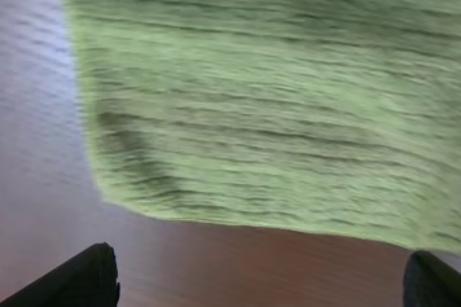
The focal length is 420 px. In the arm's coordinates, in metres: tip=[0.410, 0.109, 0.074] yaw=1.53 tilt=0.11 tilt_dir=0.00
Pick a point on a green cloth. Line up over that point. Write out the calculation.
Green cloth: at (380, 62)
Going straight down, the gripper lands at: (259, 104)
Error right in the image ~ 0.044 m
Error up in the image ~ 0.019 m
Image right, in the arm's axes = (cos(yaw), sin(yaw)) = (cos(1.53), sin(1.53)) = (0.041, 0.999)
Image up, in the arm's axes = (-sin(yaw), cos(yaw)) = (-0.999, 0.041)
Move = error right * image right + error up * image up = 0.044 * (0.041, 0.999) + 0.019 * (-0.999, 0.041) = (-0.017, 0.045) m
Target = tip + move = (0.410, 0.109) + (-0.017, 0.045) = (0.393, 0.154) m
Distance to move = sqrt((-0.017)**2 + 0.045**2) = 0.048 m
Lined up before moving (within 0.02 m)? 0.048 >= 0.02, so no
